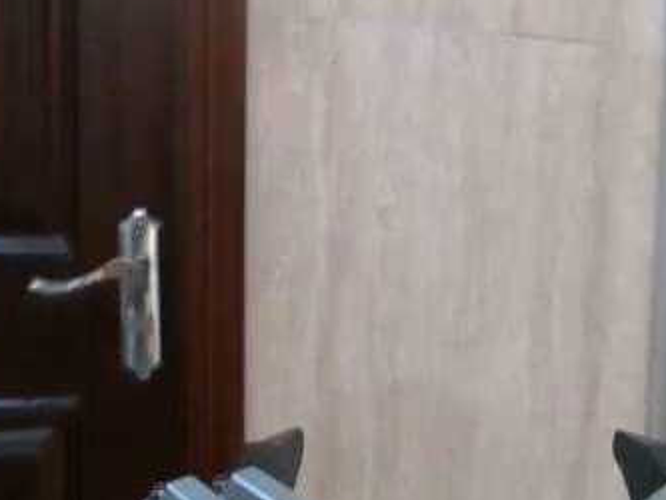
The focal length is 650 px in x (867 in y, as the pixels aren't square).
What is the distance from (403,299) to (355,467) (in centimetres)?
15.1

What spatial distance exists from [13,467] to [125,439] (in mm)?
120

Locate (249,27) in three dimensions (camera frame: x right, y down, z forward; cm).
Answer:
(-8.3, -17.4, 69.2)

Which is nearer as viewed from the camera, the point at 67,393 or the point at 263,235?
the point at 263,235

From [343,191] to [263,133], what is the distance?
0.096 m

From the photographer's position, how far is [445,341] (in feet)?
2.414

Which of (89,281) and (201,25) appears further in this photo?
(89,281)

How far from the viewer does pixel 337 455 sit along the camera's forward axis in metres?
0.734

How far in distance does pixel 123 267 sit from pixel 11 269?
0.390 feet

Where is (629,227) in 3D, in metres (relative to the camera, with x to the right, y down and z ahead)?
(0.360, -0.021, 0.747)

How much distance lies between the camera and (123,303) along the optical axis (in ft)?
2.587

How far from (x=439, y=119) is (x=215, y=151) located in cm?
24.1

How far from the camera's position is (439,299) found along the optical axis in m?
0.731

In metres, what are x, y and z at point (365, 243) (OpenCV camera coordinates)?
(0.038, -0.007, 0.719)

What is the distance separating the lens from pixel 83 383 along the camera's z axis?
0.804 metres

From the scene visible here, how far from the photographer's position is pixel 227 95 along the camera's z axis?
0.680 m

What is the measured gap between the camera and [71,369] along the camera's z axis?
2.627 feet

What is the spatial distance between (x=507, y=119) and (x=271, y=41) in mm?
268

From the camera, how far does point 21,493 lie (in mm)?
808

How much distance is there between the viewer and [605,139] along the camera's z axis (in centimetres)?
73.5
